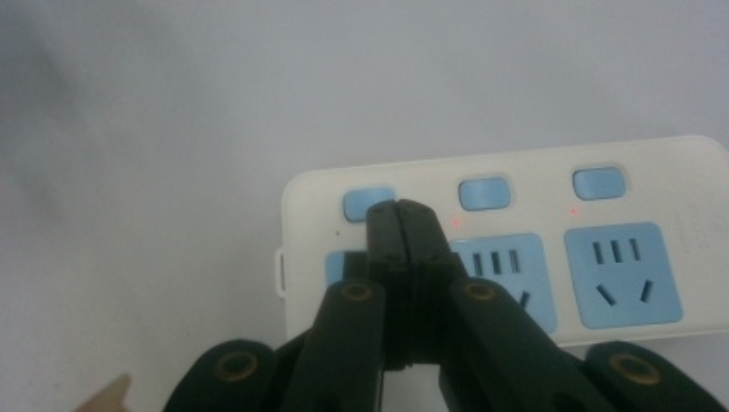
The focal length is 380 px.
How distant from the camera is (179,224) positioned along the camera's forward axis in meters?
0.170

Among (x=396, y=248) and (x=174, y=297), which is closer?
(x=396, y=248)

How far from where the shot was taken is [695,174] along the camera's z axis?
135 millimetres

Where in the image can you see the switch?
[368,203]

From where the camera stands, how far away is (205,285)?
6.43 inches

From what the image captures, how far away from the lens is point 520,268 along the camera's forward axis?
130mm

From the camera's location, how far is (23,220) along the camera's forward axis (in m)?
0.173

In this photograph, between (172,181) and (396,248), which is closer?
(396,248)

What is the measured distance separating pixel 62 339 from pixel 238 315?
7.7 centimetres

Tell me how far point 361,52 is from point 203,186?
0.100m

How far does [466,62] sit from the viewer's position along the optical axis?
0.596 ft

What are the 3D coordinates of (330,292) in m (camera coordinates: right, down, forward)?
(-0.006, 0.017, 0.074)

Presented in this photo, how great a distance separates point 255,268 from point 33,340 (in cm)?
10.0

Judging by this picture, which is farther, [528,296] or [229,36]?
[229,36]

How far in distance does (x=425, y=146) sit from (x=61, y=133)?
0.178 meters

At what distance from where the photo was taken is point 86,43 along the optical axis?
0.191 meters

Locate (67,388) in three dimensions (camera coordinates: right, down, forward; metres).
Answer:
(-0.124, 0.077, 0.155)

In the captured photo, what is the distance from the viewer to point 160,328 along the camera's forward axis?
16.0 centimetres
